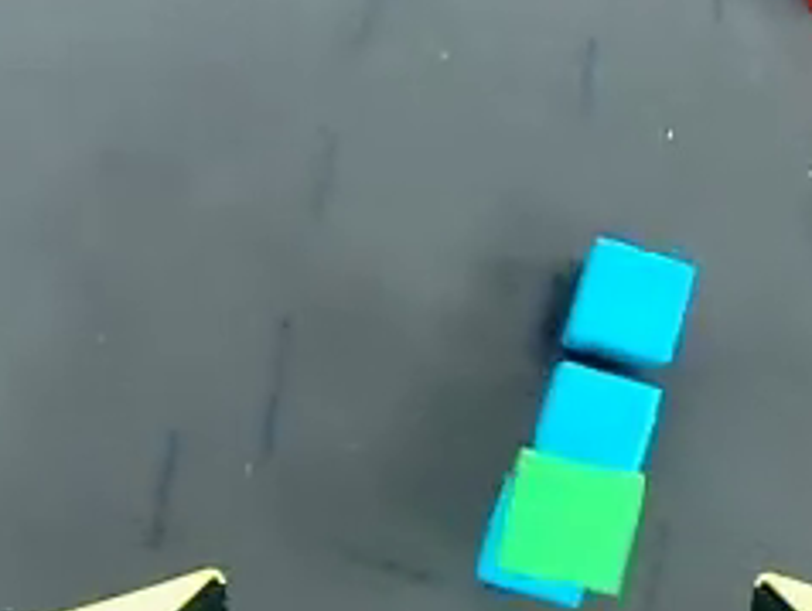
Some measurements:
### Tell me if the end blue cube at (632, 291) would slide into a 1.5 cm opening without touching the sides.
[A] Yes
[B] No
B

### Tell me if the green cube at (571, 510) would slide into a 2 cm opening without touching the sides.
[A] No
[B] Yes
A

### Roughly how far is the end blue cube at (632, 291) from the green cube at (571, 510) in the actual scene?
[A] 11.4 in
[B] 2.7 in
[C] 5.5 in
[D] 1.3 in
B

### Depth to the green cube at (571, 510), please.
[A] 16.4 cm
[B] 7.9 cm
A

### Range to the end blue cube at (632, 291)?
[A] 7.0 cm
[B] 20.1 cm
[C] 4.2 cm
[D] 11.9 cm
B

